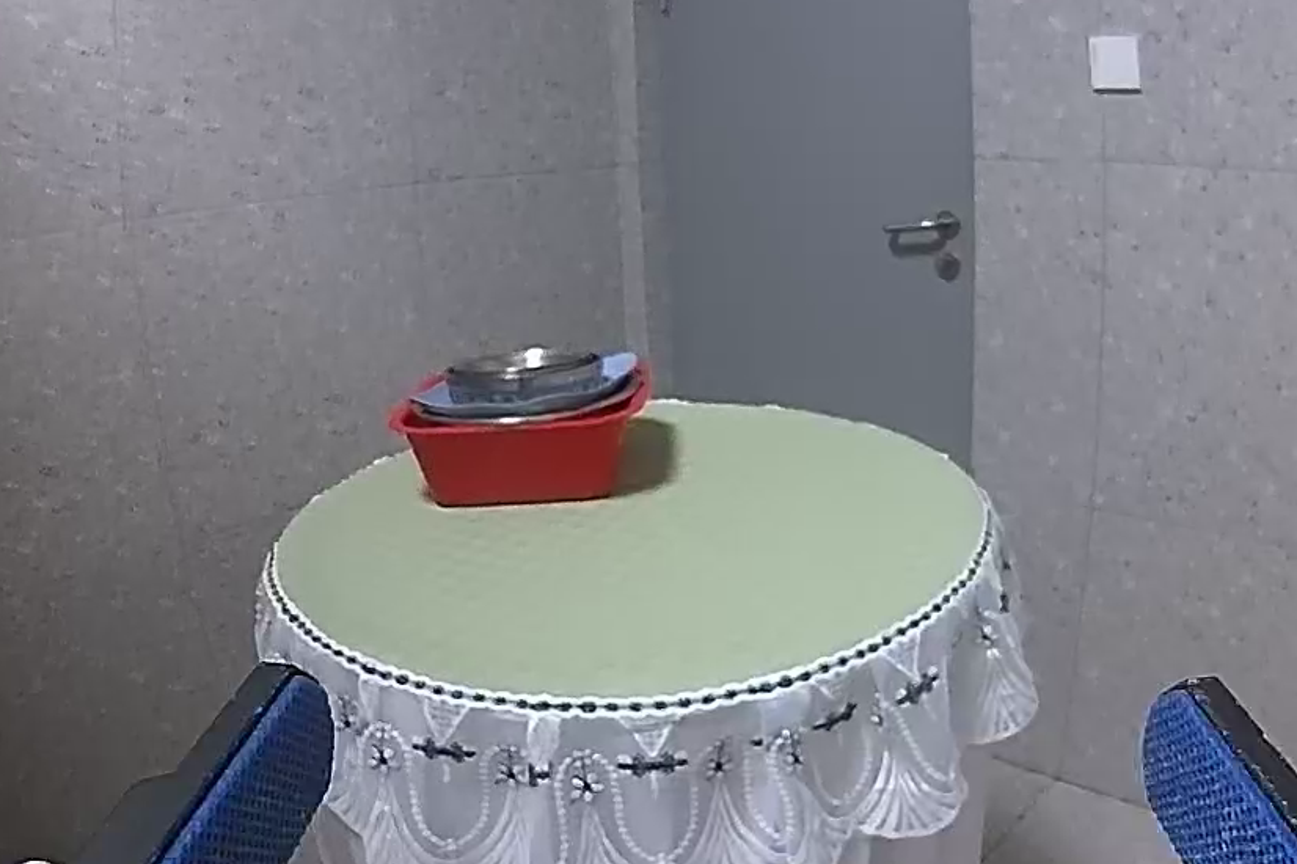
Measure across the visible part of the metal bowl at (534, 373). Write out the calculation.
Physical size: about 15.0 cm
Opposite edges: (445, 376), (603, 376)
Size in the image = 603 - 445 = 158 px
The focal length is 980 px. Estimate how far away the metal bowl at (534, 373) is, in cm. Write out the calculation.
Depth = focal length * physical size / size in the image = 980 * 15.0 / 158 = 93.0 cm
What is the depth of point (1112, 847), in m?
1.581
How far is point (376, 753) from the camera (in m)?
0.574
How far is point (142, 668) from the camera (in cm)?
160.4
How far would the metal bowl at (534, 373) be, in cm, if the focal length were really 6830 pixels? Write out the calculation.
Depth = focal length * physical size / size in the image = 6830 * 15.0 / 158 = 648.4 cm
